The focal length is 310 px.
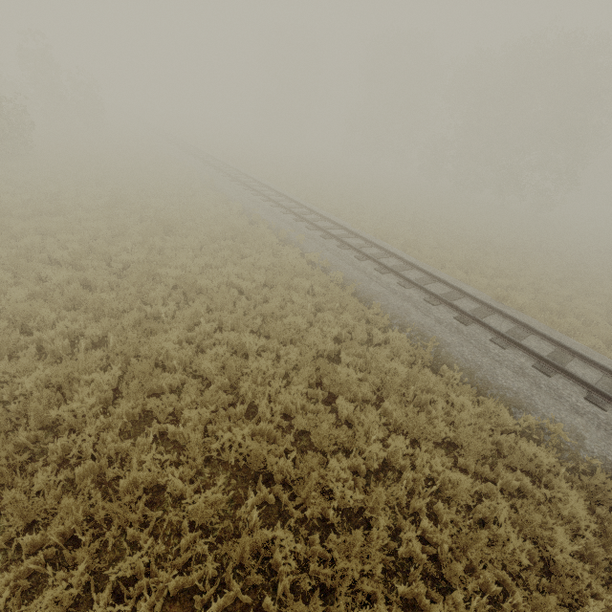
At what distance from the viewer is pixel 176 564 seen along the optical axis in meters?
3.94

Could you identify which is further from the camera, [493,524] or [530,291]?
[530,291]

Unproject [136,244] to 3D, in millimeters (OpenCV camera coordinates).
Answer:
(-6236, -2266, 11242)

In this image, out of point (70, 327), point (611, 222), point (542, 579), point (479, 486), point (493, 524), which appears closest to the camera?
point (542, 579)

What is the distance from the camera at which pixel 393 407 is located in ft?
21.7

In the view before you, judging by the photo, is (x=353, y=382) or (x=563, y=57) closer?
(x=353, y=382)

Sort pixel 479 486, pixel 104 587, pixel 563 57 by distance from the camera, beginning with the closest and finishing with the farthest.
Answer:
pixel 104 587, pixel 479 486, pixel 563 57

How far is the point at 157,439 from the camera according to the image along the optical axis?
5453 mm

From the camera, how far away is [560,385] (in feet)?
25.7

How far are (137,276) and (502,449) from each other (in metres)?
10.3

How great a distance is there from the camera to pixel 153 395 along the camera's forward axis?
6219mm

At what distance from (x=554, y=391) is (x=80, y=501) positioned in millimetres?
10003

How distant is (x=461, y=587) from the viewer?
4.12m

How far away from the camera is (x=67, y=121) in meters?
29.9

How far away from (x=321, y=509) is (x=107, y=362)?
17.6ft

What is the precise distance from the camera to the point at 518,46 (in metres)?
30.6

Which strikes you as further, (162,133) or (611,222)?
(611,222)

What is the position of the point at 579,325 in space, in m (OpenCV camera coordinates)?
(10.47, 0.75, 11.70)

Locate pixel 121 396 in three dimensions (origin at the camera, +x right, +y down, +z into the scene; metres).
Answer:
(-3.65, 1.79, 6.07)

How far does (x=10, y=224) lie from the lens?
10.6 metres

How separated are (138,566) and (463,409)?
21.2 ft
